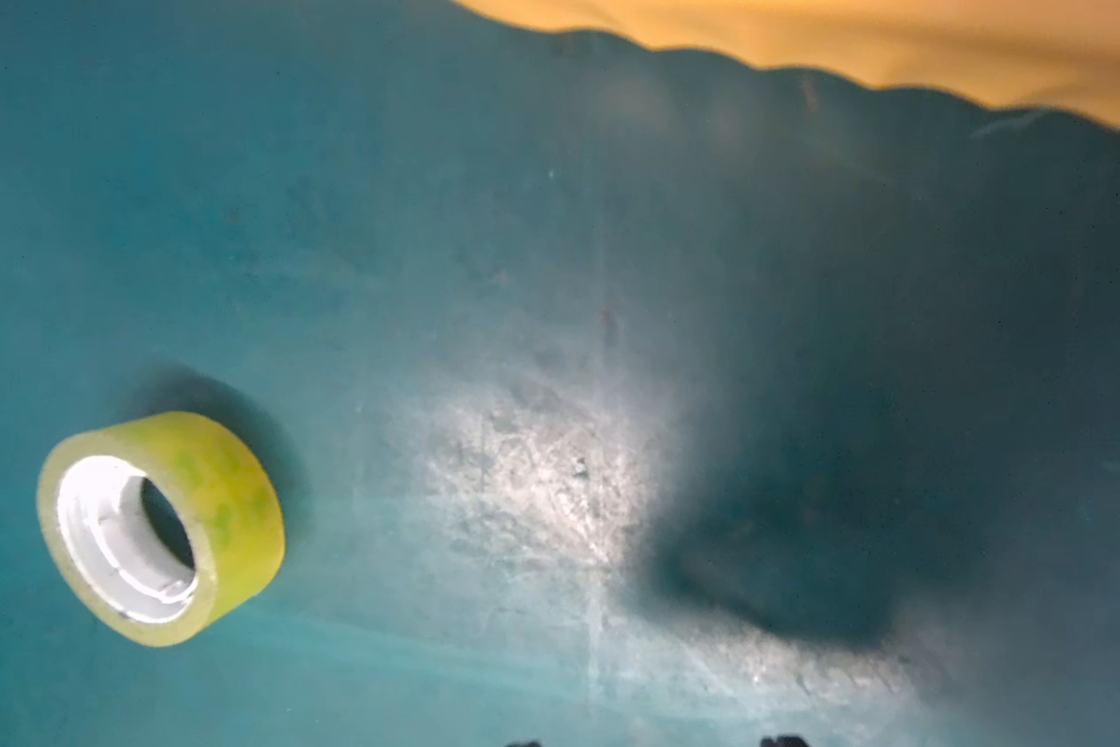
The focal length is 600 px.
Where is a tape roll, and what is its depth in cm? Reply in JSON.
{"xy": [156, 598], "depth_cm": 12.8}
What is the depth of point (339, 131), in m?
0.110
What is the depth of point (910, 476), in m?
0.103
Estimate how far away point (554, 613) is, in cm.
12.5
